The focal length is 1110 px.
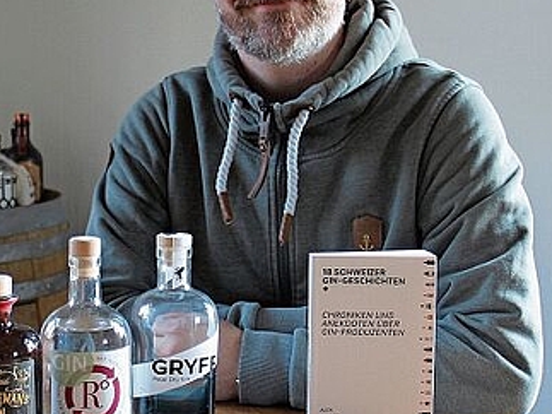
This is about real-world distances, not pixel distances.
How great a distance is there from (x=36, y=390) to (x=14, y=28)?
70.0 inches

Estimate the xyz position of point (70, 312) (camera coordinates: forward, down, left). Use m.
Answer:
(0.93, 0.09, 0.17)

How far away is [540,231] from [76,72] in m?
1.07

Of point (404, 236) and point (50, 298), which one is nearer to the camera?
point (404, 236)

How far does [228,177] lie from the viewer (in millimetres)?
1432

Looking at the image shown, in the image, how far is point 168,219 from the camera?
4.80 ft

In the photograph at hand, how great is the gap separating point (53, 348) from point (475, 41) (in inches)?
49.4

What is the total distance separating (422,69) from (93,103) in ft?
3.73

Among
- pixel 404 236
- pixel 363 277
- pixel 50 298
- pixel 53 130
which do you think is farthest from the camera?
pixel 53 130

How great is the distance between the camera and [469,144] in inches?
52.9

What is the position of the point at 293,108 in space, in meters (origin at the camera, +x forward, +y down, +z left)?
(1.38, -0.12, -0.02)

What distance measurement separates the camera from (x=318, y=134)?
55.7 inches

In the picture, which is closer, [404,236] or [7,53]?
[404,236]

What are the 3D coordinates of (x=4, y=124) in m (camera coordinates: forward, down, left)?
(2.53, -0.19, 0.63)

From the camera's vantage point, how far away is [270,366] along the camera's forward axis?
115cm

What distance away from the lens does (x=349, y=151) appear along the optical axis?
1406mm

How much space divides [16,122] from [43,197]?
0.17 m

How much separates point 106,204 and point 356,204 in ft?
1.06

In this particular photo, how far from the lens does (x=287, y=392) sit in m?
1.15

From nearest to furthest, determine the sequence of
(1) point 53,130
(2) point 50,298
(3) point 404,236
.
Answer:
(3) point 404,236 < (2) point 50,298 < (1) point 53,130

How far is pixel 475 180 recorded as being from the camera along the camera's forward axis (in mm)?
1309

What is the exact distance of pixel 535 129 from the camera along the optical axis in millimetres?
1942
